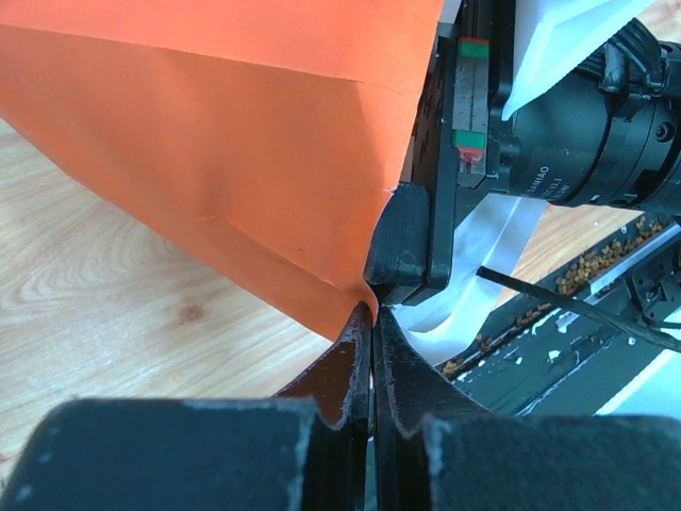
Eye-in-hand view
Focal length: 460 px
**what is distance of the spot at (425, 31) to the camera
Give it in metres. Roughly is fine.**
0.09 metres

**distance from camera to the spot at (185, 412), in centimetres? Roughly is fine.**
3 centimetres

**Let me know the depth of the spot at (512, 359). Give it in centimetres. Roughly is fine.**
41 centimetres

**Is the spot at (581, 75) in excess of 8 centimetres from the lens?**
yep

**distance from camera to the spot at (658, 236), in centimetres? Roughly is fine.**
49 centimetres

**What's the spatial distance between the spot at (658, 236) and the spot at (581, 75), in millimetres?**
465 millimetres

